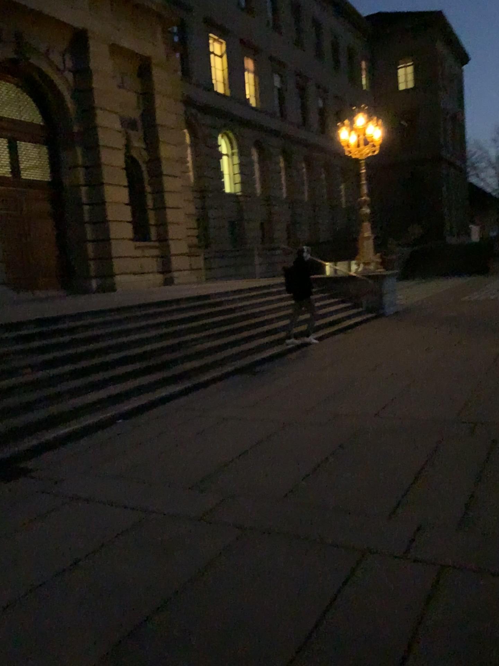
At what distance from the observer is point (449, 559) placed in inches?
111

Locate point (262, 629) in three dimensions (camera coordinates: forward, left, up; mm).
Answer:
(2404, -61, -1317)

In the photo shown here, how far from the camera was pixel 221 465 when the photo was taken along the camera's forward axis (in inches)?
175

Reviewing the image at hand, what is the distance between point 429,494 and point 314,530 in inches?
34.2

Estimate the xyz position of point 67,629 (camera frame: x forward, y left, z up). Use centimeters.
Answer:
(252, 82, -138)

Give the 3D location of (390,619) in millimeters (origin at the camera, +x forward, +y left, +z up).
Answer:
(2402, -613, -1270)

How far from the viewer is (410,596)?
255 cm

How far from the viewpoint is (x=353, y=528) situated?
10.6 feet

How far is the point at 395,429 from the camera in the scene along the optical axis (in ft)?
16.2

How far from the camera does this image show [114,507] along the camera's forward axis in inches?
151

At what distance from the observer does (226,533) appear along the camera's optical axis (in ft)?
10.8

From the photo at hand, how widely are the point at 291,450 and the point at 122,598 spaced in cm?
220

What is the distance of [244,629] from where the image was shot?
241cm

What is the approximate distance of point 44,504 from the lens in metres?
3.99
